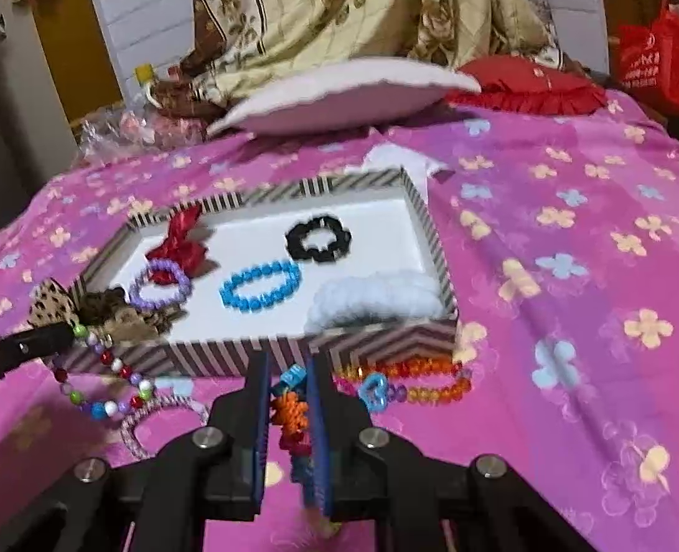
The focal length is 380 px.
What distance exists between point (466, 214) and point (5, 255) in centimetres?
74.9

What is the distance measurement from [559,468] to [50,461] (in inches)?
12.46

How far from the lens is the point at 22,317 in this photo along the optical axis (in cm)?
33.9

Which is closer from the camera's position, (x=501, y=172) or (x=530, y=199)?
(x=530, y=199)

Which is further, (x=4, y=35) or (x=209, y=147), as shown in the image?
(x=4, y=35)

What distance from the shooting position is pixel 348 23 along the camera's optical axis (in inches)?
32.61

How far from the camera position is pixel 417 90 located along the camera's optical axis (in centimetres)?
52.7

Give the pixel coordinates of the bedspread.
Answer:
(611, 306)

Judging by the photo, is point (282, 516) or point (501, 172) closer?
point (282, 516)

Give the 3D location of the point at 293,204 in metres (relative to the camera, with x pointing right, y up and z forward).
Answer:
(-0.049, 0.078, 0.408)

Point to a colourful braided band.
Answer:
(284, 409)

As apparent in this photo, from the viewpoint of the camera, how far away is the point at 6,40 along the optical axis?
0.97m

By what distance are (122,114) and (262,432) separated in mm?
1211

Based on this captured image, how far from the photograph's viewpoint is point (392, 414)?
0.20m

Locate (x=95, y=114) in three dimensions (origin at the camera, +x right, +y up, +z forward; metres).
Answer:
(-0.673, 0.460, 0.840)

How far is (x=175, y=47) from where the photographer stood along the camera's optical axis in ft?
3.47

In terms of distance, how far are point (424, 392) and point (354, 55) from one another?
0.82 metres

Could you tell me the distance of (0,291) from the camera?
398mm

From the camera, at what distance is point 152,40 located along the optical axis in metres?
1.04
